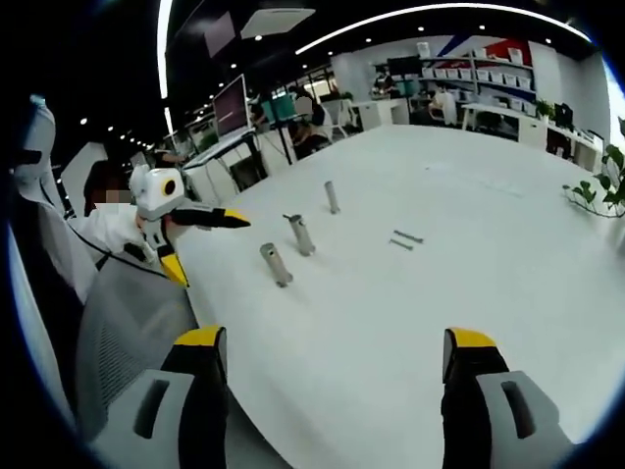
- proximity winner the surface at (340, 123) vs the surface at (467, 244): surface at (467, 244)
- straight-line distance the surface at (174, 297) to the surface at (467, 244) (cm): 49.6
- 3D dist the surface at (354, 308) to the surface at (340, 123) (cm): 274.6
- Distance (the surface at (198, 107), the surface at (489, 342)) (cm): 574.5
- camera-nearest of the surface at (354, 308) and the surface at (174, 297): surface at (354, 308)
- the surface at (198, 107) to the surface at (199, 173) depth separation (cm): 194.2
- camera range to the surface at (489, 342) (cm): 6.1
